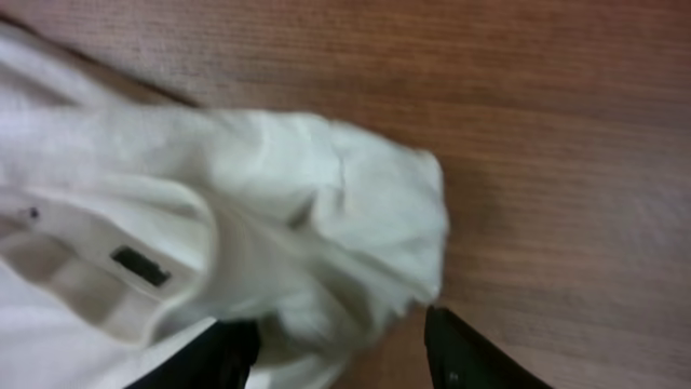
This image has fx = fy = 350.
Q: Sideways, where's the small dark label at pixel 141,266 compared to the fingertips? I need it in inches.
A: Maybe 2.2 inches to the left.
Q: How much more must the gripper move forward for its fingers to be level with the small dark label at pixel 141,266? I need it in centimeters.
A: 0.8 centimeters ahead.
